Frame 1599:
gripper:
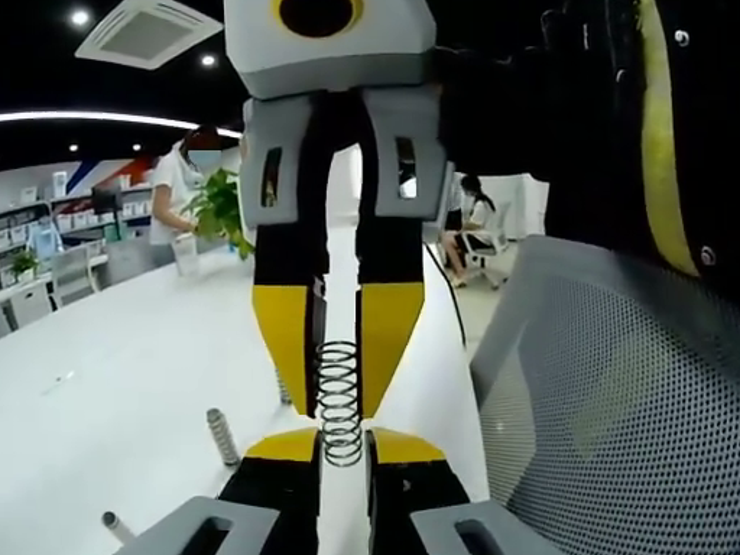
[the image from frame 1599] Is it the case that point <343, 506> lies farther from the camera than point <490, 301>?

No

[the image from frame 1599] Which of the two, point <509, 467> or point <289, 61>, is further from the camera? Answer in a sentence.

In terms of distance to the camera, between point <509, 467> and point <289, 61> the larger belongs to point <509, 467>.

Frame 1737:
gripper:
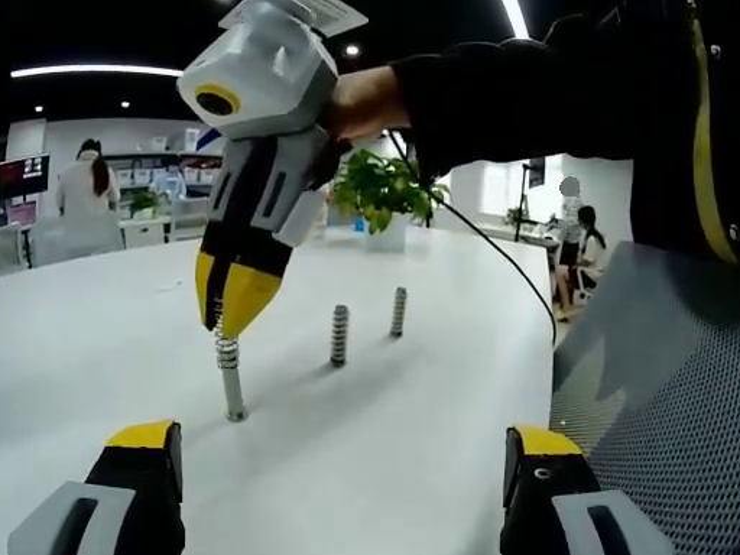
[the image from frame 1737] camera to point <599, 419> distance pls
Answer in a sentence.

The range from the camera to point <599, 419> is 17.4 centimetres.

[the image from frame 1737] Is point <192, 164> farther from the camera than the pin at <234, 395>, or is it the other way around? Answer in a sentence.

For point <192, 164> versus the pin at <234, 395>, the deeper object is point <192, 164>.

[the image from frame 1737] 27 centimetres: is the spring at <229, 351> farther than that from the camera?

No

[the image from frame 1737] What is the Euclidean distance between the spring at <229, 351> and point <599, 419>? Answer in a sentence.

From the spring at <229, 351> to point <599, 419> it is 28.3 centimetres.

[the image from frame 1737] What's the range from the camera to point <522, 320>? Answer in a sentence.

Seen from the camera, point <522, 320> lies at a depth of 44.6 centimetres.

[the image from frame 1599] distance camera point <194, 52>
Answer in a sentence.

From the lens, point <194, 52> is about 241.7 centimetres away.

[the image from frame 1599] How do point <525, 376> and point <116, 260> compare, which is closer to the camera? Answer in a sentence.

Comparing point <525, 376> with point <116, 260>, the nearer to the camera is point <525, 376>.

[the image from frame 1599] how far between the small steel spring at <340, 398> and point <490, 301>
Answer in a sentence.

The estimated distance from point <490, 301> to the small steel spring at <340, 398> is 291.5 centimetres.

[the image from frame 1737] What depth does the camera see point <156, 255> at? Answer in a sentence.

Looking through the camera, point <156, 255> is about 75.6 centimetres away.

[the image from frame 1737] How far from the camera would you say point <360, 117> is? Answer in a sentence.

Point <360, 117> is at a depth of 18.4 centimetres.

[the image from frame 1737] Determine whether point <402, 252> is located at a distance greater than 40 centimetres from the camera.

Yes

